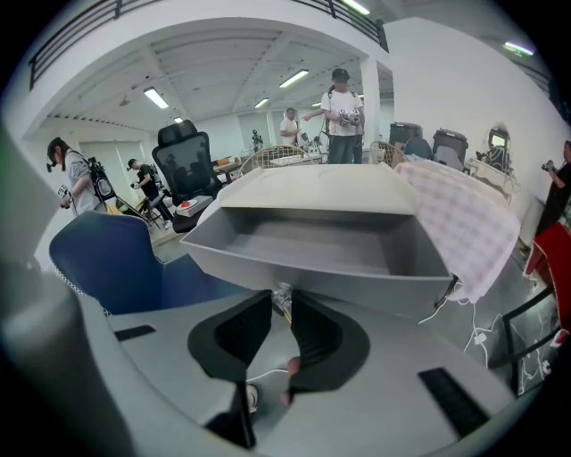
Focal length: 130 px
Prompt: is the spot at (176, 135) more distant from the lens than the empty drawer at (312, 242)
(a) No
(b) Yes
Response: (b)

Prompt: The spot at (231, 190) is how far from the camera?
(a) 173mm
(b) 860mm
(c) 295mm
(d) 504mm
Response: (a)

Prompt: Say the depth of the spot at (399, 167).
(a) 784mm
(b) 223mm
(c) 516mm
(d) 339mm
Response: (c)

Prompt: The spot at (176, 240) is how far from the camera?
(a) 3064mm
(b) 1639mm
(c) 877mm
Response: (b)

